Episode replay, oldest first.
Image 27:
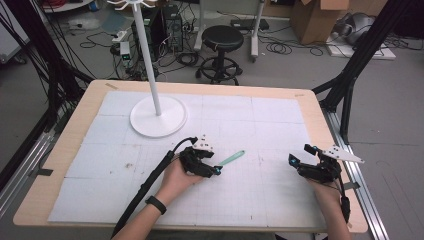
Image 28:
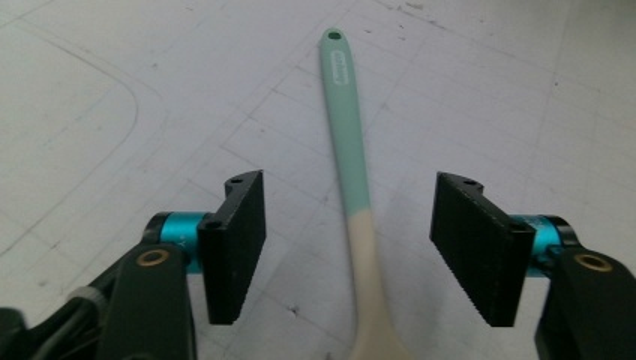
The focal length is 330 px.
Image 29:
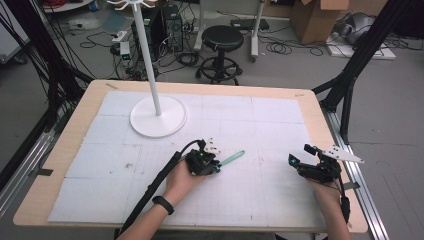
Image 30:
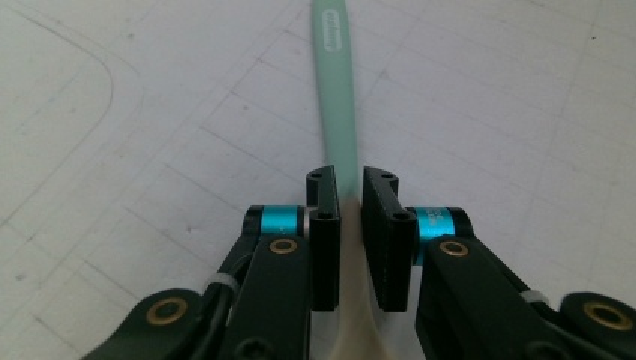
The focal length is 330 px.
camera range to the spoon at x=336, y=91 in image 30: 5.1 inches
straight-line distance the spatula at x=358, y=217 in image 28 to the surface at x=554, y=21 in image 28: 8.0 inches
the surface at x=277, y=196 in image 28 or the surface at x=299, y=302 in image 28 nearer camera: The surface at x=299, y=302 in image 28
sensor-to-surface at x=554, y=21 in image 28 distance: 8.3 inches
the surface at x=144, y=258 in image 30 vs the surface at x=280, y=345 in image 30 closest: The surface at x=280, y=345 in image 30
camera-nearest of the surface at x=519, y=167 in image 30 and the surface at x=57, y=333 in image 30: The surface at x=57, y=333 in image 30
